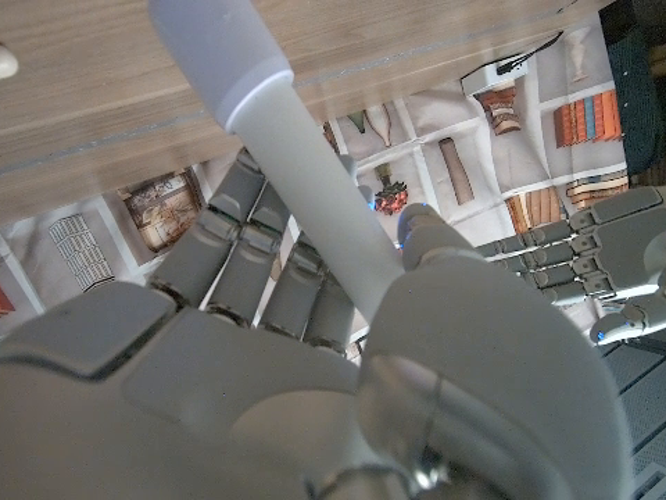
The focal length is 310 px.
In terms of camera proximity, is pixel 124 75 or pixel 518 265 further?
pixel 518 265

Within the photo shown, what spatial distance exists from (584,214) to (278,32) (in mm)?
344

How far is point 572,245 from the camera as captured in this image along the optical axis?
13.71 inches

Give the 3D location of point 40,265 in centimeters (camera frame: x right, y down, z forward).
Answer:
(-55.0, 2.8, 52.0)

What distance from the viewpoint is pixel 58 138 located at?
0.279m

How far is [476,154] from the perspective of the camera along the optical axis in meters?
0.870

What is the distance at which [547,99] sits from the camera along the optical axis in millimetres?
931

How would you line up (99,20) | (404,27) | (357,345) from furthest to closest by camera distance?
(357,345) → (404,27) → (99,20)

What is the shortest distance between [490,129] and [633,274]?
2.186 ft

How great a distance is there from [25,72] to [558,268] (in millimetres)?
480

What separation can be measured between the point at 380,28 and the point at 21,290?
28.12 inches

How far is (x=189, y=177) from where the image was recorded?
0.606 meters

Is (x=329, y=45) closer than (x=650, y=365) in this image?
Yes

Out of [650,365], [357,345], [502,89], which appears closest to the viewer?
[357,345]

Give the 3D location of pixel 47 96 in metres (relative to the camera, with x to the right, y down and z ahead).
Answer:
(-0.219, -0.109, 0.216)

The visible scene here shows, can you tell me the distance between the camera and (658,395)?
167.6cm

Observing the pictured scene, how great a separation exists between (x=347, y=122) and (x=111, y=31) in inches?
23.23

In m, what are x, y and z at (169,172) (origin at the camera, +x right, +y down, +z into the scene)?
(-0.330, -0.143, 0.592)

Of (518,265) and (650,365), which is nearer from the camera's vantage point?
(518,265)

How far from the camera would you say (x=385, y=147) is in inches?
30.32

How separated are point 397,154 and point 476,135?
244mm

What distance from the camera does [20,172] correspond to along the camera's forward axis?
31.6 centimetres

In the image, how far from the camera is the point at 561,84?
3.017ft
